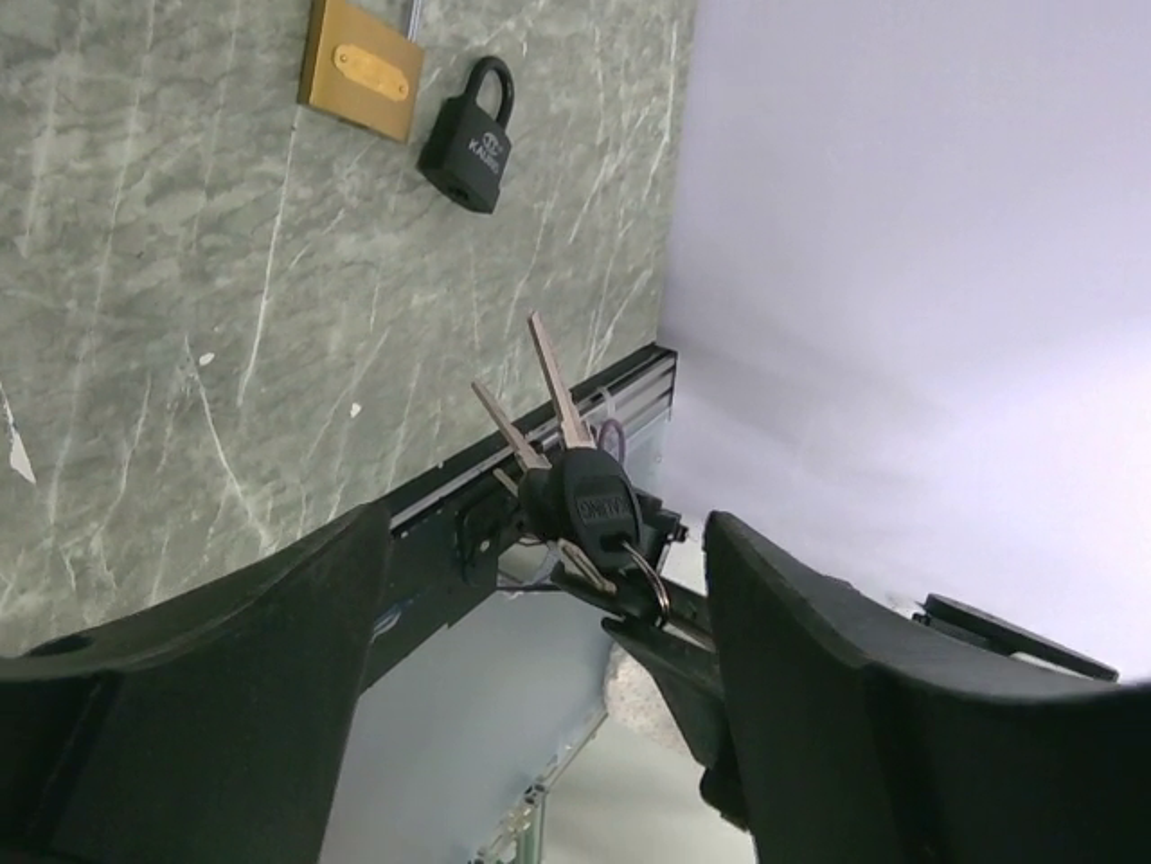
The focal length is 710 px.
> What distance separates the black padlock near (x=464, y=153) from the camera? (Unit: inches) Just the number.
16.3
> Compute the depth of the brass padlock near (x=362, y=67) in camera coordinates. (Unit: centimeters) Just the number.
34.9
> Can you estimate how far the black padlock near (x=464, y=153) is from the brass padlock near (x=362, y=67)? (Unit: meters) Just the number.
0.080
